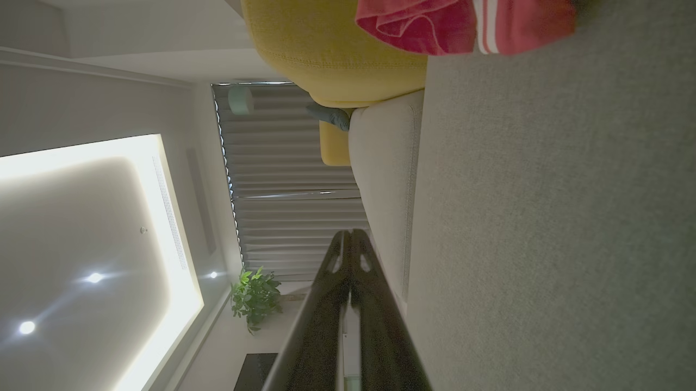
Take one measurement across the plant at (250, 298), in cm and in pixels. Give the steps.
Actual span ≈ 66.1 cm
Endpoints: (234, 312), (274, 281)
Span in the image = √((274 − 234)² + (312 − 281)²) = 51 px
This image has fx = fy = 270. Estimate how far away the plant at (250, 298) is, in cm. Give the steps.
Distance = focal length × actual span ÷ span in the image = 270 × 66.1 ÷ 51 = 349.9 cm
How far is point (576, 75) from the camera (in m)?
0.127
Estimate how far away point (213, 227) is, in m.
3.874
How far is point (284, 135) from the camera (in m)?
3.611
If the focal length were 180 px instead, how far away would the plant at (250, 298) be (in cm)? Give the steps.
Distance = focal length × actual span ÷ span in the image = 180 × 66.1 ÷ 51 = 233.3 cm
